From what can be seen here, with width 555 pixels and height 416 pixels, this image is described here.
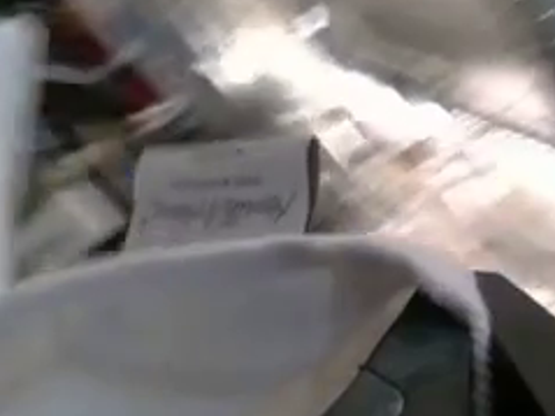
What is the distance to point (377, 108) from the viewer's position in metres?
4.64

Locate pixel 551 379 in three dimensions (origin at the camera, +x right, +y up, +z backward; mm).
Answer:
(26, -16, -68)

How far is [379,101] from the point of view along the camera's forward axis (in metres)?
4.63

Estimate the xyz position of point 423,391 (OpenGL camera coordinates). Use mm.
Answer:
(14, -17, -68)

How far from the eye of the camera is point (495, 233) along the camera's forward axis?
4.04 metres

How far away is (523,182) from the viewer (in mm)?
3907

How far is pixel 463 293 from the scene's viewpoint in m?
0.09

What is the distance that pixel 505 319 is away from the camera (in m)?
0.08

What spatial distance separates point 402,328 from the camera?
0.269 ft

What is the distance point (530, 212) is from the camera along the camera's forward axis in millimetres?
3909
